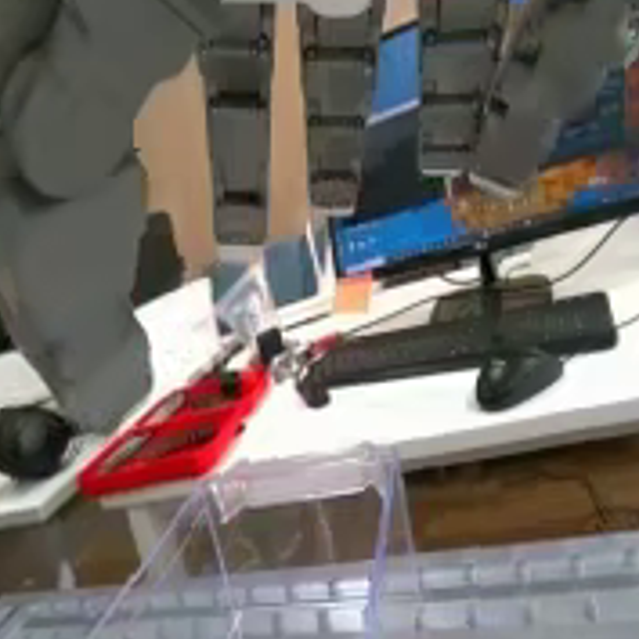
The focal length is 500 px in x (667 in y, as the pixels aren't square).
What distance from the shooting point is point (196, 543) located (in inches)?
9.54

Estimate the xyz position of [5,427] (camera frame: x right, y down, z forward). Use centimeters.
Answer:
(-48.7, 12.6, 74.8)

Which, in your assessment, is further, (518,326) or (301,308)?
(301,308)

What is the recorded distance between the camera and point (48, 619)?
32.0cm

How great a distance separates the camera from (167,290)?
3.768 feet

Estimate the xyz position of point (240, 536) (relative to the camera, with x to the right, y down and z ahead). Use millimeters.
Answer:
(-43, 88, 261)

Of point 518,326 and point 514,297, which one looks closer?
point 518,326

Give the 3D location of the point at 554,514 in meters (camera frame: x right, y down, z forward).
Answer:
(0.794, 0.498, 1.657)

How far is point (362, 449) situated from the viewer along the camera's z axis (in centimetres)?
24.0

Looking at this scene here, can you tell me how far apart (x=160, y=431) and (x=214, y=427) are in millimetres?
92

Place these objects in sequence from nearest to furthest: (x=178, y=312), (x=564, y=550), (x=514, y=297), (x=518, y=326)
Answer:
(x=564, y=550) → (x=518, y=326) → (x=514, y=297) → (x=178, y=312)

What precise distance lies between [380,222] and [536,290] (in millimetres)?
285

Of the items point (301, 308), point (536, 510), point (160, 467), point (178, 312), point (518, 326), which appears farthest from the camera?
point (536, 510)

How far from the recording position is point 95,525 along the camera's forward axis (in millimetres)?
832

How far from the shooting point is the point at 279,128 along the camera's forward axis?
8.445 feet

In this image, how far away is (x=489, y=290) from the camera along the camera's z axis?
2.988 feet

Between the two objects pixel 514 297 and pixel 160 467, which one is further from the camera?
pixel 514 297

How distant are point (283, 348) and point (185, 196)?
1977 mm

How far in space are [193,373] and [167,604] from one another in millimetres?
975

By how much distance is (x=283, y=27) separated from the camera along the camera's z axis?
249.4 centimetres

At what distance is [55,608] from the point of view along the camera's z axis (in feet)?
1.08

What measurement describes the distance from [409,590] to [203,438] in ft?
1.72

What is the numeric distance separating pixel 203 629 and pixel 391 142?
0.78m
